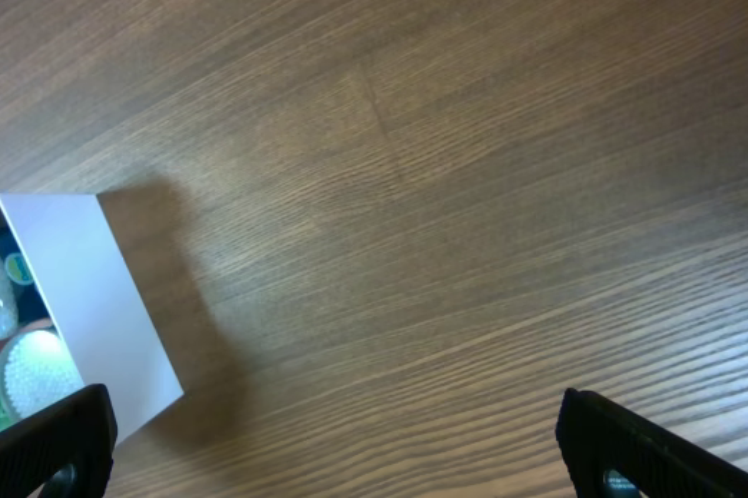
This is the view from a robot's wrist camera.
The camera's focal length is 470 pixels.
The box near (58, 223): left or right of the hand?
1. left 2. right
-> 1
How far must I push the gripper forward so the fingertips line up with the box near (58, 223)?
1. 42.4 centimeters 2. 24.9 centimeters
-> 2
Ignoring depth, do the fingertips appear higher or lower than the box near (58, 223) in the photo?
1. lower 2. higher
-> 1
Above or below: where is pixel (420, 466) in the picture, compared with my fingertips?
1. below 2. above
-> 1
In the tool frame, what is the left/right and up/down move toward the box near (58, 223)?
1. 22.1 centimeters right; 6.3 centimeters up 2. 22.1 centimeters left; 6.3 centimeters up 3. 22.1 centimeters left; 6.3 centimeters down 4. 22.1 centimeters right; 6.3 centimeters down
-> 3
